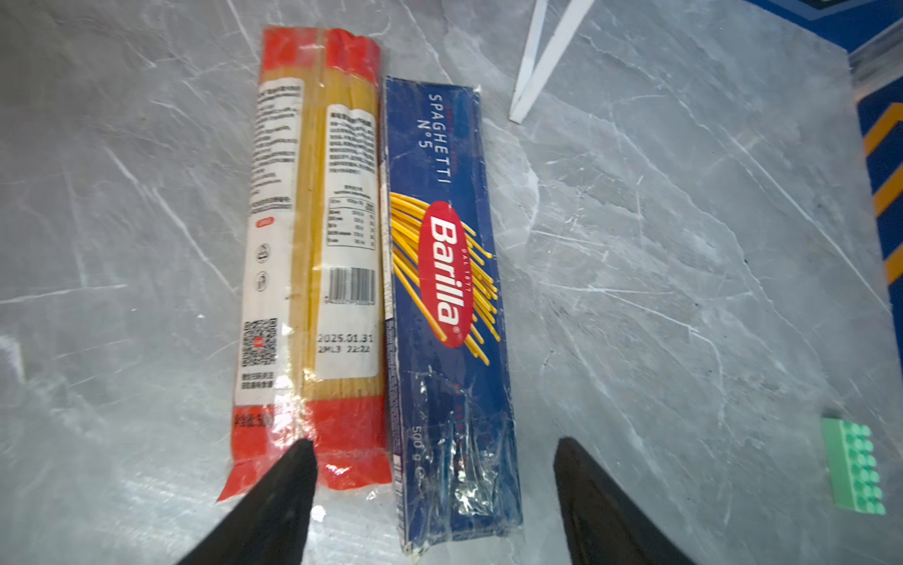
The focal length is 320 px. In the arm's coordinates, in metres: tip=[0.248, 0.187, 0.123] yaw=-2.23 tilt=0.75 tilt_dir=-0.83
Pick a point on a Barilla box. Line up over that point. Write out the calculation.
Barilla box: pixel (447, 356)
Spot straight below the gripper: (415, 418)
Error right in the image ~ 0.017 m
Error up in the image ~ 0.028 m
Image right, in the arm's axes = (cos(yaw), sin(yaw)) = (cos(-2.23), sin(-2.23)) = (-0.612, -0.790)
Image up, in the arm's axes = (-sin(yaw), cos(yaw)) = (0.790, -0.612)
Move = error right * image right + error up * image up = 0.017 * (-0.612, -0.790) + 0.028 * (0.790, -0.612) = (0.012, -0.031) m
Goal = tip + move = (0.248, 0.187) + (0.012, -0.031) = (0.260, 0.156) m
Distance to move = sqrt(0.012**2 + (-0.031)**2) = 0.033 m
Already lined up (within 0.02 m)? 0.033 >= 0.02, so no
